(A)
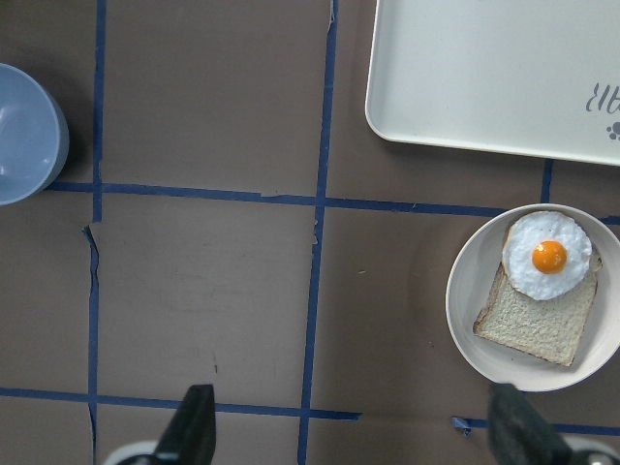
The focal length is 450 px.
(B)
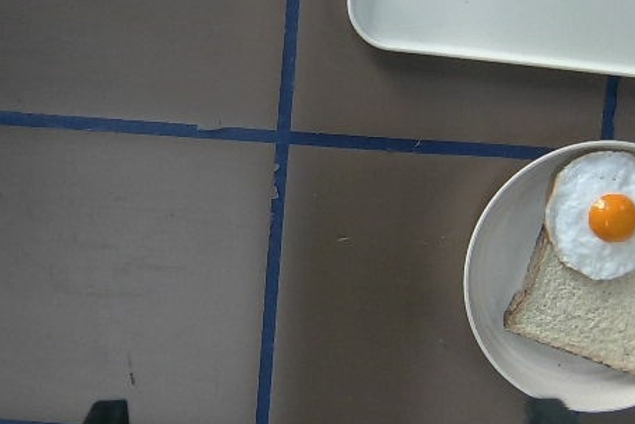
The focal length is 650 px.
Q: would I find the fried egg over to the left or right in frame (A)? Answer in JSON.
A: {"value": "right"}
